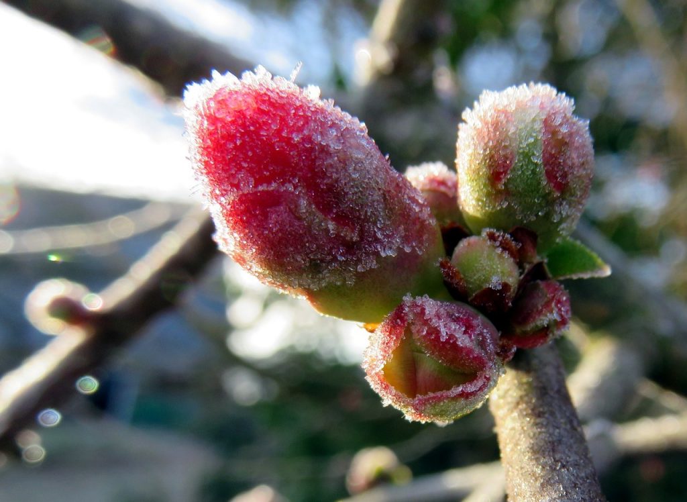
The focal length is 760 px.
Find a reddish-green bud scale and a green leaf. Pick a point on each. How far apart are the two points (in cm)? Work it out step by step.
Reddish-green bud scale: at (308, 196), depth ≈ 3.6 cm
Green leaf: at (574, 261), depth ≈ 4.4 cm
Offset in the image plane ≈ 1.5 cm
Depth offset = 4.4 - 3.6 = 0.8 cm
Straight-line distance = √(offset in the image plane² + depth offset²) = √(1.5² + 0.8²) = 1.7 cm
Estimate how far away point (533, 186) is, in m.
0.04
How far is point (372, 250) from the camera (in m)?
0.04
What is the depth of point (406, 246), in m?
0.04
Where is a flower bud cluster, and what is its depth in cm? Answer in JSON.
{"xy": [399, 227], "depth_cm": 3.8}
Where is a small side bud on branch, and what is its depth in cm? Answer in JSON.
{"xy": [524, 162], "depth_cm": 4.0}
